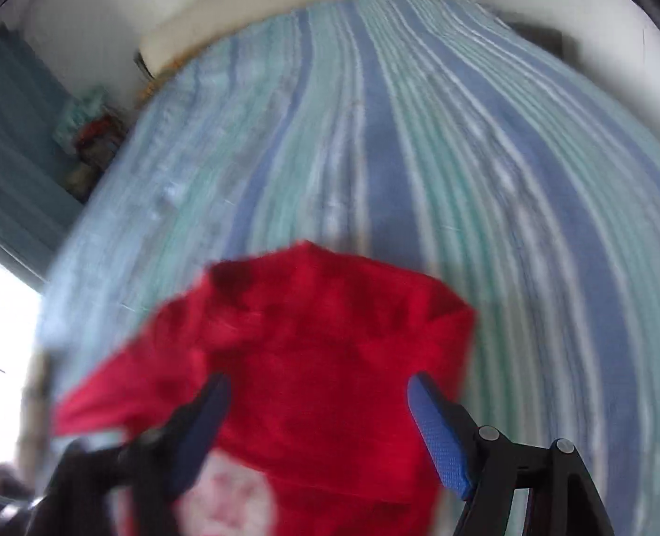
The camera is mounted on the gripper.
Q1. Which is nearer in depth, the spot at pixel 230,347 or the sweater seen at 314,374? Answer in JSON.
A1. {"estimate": "sweater seen at 314,374"}

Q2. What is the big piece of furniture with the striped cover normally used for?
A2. Sleeping

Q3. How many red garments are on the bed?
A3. One

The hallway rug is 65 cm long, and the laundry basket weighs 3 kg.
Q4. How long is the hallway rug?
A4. 65 cm

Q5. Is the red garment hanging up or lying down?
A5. Lying down

